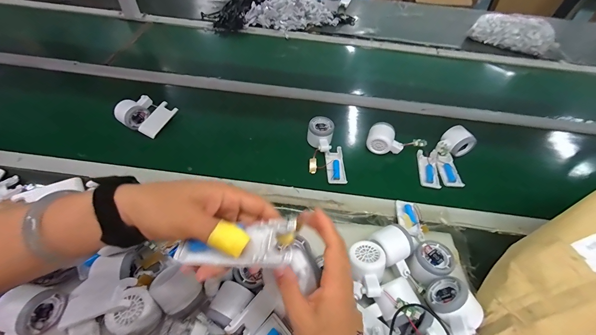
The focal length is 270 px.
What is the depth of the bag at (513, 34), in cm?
102.0
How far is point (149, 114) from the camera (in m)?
0.630
